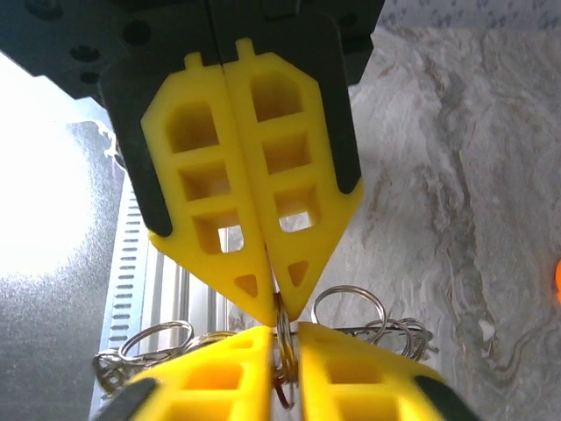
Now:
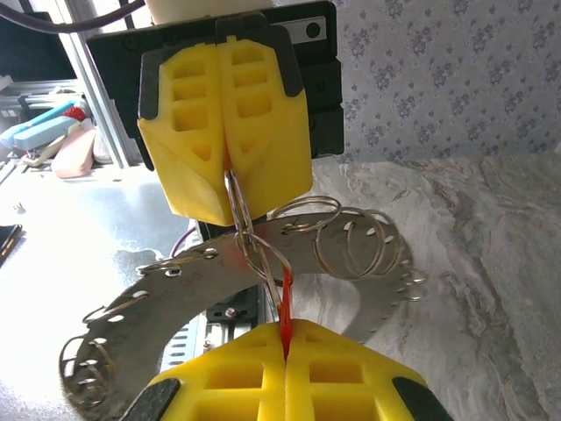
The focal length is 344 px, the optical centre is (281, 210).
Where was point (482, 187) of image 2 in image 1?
[478, 68]
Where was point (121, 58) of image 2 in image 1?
moved
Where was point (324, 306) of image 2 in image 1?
hidden
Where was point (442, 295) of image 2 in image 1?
[413, 188]
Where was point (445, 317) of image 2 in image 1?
[413, 211]
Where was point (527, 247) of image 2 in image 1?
[508, 142]
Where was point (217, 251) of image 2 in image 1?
moved
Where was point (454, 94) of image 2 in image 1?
out of view
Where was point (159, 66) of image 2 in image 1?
moved
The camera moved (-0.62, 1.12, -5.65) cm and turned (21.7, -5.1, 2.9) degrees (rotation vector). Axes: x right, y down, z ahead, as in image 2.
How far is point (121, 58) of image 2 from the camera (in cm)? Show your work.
Same point in image 1: it moved, so can't triangulate
Estimated depth ≈ 13.4 cm
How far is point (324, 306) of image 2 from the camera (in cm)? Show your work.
Same point in image 1: hidden, so can't triangulate
Estimated depth ≈ 47.4 cm
